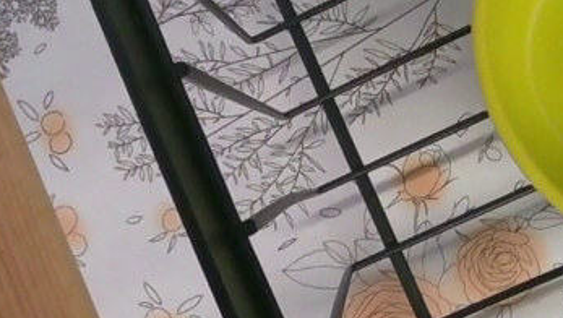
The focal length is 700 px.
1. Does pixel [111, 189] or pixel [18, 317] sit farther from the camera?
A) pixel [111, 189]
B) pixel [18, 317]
A) pixel [111, 189]
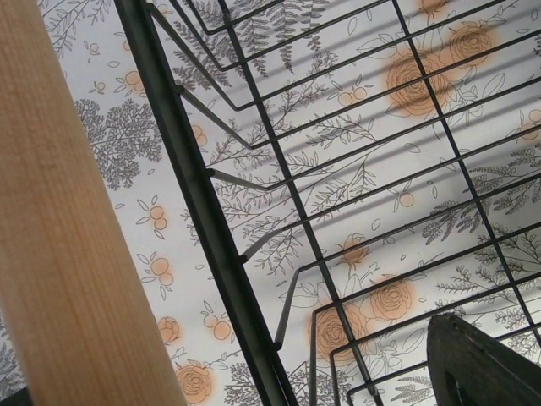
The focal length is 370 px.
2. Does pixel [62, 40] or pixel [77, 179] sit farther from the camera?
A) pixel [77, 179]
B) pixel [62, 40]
B) pixel [62, 40]
